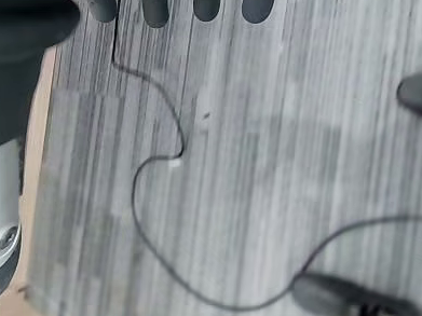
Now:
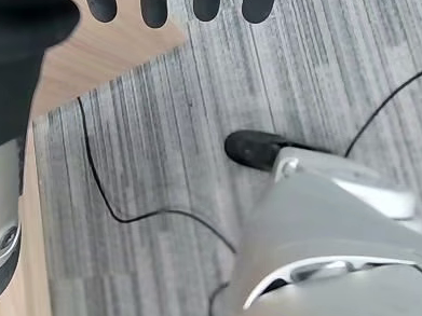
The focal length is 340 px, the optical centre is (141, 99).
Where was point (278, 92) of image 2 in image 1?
out of view
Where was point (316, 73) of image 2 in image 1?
out of view
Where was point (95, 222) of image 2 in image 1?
[101, 50]
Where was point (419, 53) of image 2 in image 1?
out of view
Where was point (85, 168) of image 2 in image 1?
hidden
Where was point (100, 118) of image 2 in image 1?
out of view
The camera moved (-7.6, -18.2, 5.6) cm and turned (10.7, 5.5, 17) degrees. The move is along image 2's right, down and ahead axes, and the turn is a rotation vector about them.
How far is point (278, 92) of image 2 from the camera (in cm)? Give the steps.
Match in image 1: out of view, so can't triangulate
Depth ≈ 60.8 cm
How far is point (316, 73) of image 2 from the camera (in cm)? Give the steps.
Match in image 1: out of view, so can't triangulate
Depth ≈ 58.7 cm
